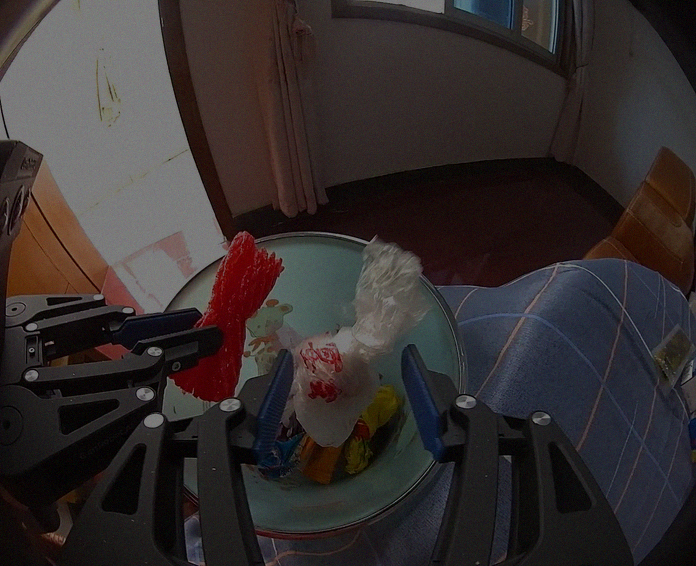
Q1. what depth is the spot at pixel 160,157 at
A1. 182.2 cm

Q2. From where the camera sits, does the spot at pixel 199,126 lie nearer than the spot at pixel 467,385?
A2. no

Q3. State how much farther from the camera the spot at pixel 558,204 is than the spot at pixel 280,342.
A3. 103.2 cm

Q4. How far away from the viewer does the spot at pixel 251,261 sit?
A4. 16.5 cm

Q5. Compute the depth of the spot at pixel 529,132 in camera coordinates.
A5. 130.3 cm

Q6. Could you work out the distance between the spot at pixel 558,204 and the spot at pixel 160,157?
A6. 323.1 cm

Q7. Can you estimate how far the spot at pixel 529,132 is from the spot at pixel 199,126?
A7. 194.7 cm

